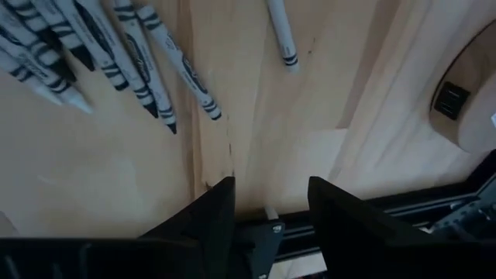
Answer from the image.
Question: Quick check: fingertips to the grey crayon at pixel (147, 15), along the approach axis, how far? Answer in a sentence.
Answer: To be level with the grey crayon at pixel (147, 15), the gripper must still advance 46 millimeters.

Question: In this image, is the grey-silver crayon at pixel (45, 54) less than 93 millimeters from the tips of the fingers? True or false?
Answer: False

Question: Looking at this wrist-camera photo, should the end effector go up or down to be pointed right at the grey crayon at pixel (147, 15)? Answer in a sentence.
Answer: To aim directly at the grey crayon at pixel (147, 15), the end effector must shift, in its own camera frame, up.

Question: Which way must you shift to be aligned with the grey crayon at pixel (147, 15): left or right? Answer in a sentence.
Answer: The grey crayon at pixel (147, 15) is positioned to the gripper's left.

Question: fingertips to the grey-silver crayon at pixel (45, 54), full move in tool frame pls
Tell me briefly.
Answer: Move 113 millimeters left, 52 millimeters up and 36 millimeters forward.

